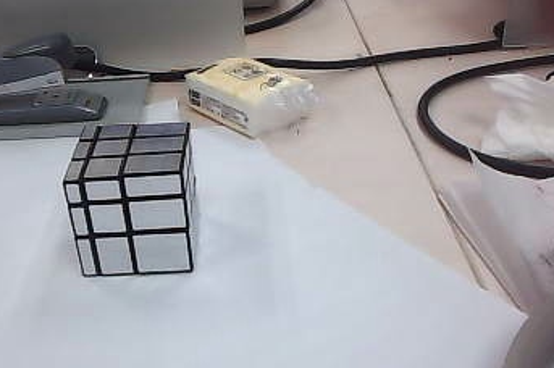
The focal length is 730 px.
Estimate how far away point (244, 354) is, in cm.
31.5
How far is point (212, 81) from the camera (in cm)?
50.4
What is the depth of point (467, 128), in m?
0.480
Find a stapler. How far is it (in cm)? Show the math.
Location: (12, 89)
Edge pixels: (6, 51), (9, 125)
Size in pixels = √((9 − 6)² + (125 − 51)²) = 74 px
Real size ≈ 5.2 cm
Distance from the camera = focal length × real size ÷ size in pixels = 730 × 5.2 ÷ 74 = 51.3 cm
